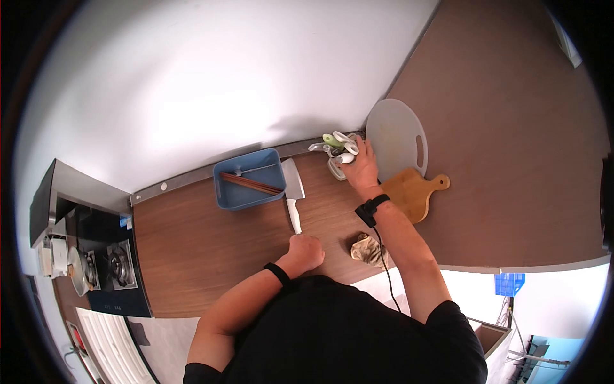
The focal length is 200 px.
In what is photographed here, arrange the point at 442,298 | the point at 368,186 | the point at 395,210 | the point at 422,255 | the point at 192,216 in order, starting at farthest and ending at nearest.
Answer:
1. the point at 192,216
2. the point at 368,186
3. the point at 395,210
4. the point at 422,255
5. the point at 442,298

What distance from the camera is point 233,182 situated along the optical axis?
675mm

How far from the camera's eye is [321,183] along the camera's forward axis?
733mm

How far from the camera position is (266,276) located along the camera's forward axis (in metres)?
0.384

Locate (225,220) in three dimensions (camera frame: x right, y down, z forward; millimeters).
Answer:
(-330, 64, 672)

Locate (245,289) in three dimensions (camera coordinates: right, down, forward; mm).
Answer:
(-140, 174, 351)

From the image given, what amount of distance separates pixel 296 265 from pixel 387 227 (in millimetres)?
226

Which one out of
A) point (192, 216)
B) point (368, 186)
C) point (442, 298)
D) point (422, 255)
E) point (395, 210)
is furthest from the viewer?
point (192, 216)

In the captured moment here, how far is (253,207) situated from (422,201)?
0.558 meters

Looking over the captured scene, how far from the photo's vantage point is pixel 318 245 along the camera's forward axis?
490 mm

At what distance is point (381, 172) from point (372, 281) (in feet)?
3.382

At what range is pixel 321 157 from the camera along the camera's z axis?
76.9 cm

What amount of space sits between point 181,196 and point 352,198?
2.254 feet

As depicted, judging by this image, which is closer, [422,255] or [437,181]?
[422,255]

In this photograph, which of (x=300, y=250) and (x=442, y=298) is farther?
(x=300, y=250)

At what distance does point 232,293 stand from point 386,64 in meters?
0.760

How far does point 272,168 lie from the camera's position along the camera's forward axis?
0.761m

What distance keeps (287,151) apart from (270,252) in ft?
1.242

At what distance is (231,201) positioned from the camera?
2.178 ft

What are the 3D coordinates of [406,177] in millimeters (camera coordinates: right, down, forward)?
(283, -78, 562)

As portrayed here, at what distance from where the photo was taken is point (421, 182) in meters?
0.506

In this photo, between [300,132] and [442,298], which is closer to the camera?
[442,298]

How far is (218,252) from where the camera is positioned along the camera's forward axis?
65.1 centimetres
